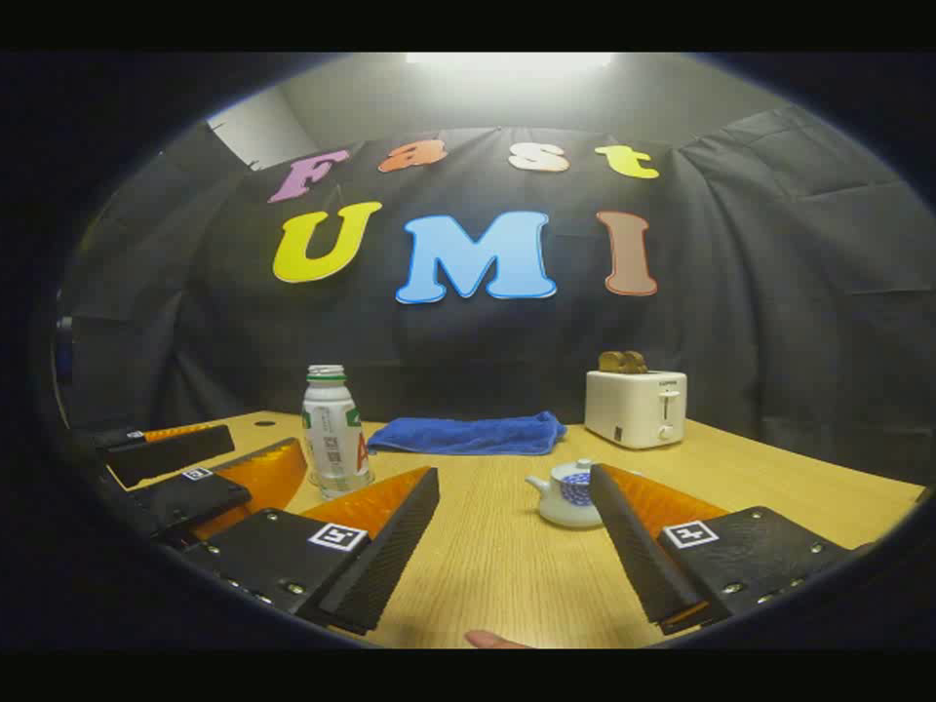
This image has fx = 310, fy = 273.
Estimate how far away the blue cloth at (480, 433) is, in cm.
55.5
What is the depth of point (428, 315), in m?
0.670
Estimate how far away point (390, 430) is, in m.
0.517
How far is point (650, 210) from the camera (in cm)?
72.4
